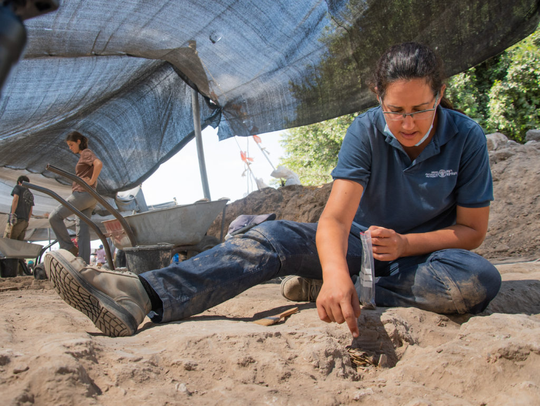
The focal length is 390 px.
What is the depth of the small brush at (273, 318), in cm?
159.1
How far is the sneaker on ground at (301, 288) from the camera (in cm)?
192.2
